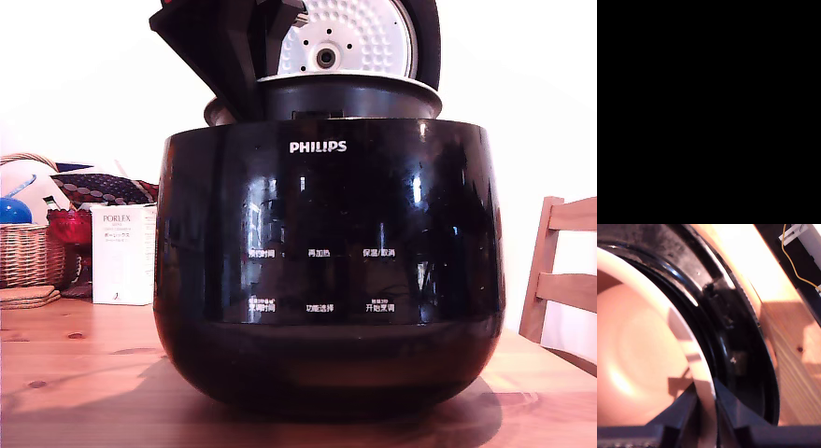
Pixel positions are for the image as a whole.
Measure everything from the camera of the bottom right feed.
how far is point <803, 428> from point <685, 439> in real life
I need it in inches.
approx 1.8 in
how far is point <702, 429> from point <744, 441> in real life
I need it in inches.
approx 2.1 in
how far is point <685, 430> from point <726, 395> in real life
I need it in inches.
approx 1.1 in
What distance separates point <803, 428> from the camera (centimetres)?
5.8 cm, roughly.
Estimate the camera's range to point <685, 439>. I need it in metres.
Roughly 0.084 m.
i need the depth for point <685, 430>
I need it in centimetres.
8.3 cm, roughly.
